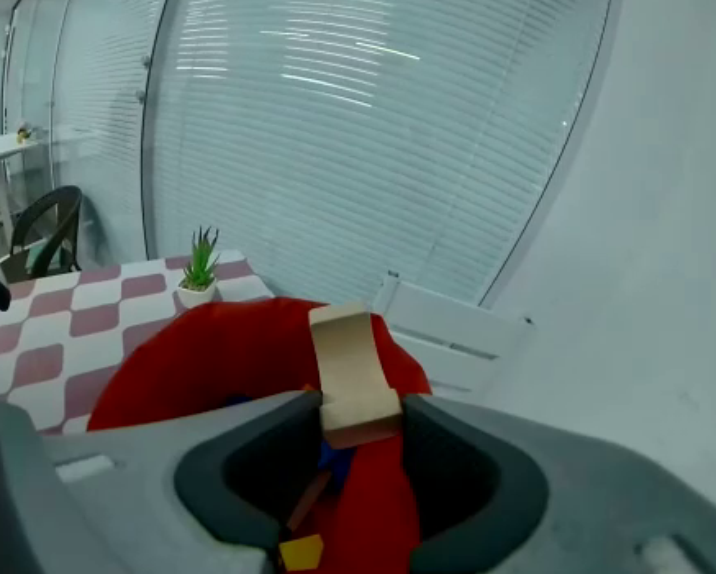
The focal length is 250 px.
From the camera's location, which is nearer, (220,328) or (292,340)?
(220,328)

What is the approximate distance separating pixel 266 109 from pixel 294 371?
586 mm

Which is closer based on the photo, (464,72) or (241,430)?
(241,430)

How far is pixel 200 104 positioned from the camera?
19.84 inches

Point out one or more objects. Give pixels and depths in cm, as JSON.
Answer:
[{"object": "bucket", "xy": [199, 351], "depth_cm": 14.7}, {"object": "wooden block", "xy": [351, 376], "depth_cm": 11.1}]

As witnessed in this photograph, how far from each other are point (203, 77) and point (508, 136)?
2.467ft

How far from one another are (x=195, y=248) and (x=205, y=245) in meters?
0.017

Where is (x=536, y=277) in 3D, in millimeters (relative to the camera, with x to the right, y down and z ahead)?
(387, -17, 465)

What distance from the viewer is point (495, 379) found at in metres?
0.602

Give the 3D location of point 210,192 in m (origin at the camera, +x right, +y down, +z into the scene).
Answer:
(-0.422, -0.264, 0.620)

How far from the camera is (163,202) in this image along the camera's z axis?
0.682m

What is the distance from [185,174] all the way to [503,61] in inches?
33.29

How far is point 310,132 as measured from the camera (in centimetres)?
48.5

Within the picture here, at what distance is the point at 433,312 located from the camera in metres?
0.522

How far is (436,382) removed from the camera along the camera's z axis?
623mm

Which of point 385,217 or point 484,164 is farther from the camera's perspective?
point 385,217

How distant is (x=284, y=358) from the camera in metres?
0.182

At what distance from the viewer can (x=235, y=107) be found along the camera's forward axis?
492mm
